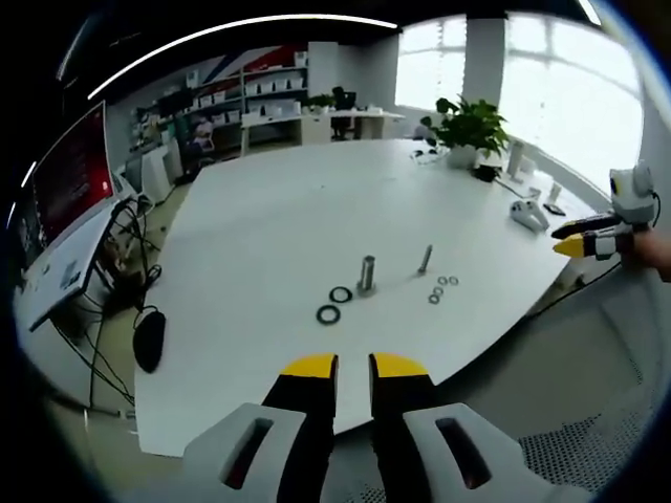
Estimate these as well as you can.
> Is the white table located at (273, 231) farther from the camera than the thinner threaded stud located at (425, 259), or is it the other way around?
white table
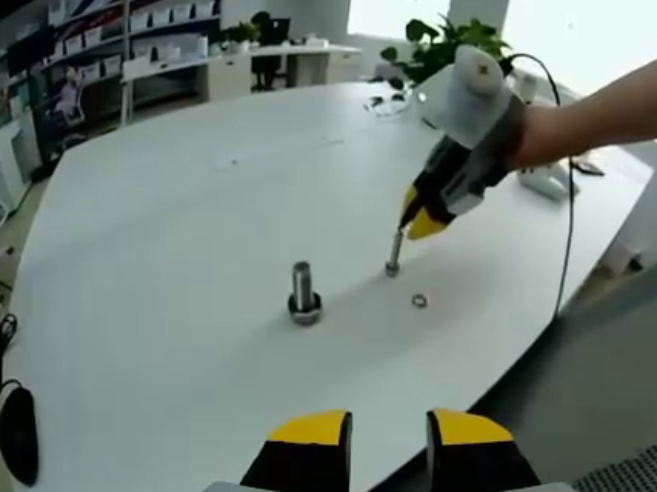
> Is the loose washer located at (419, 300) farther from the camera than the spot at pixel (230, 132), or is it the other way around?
spot at pixel (230, 132)
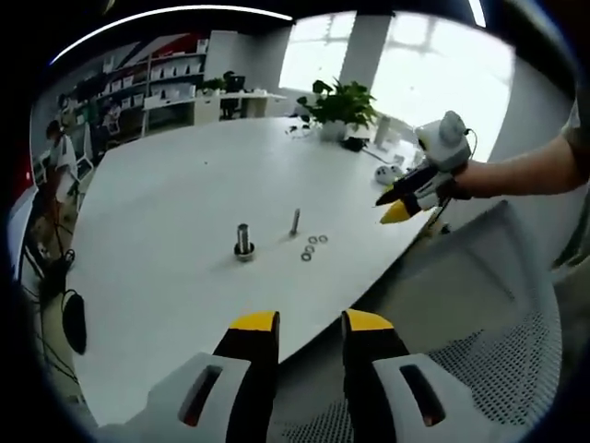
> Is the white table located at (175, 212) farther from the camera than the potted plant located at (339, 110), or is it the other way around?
potted plant
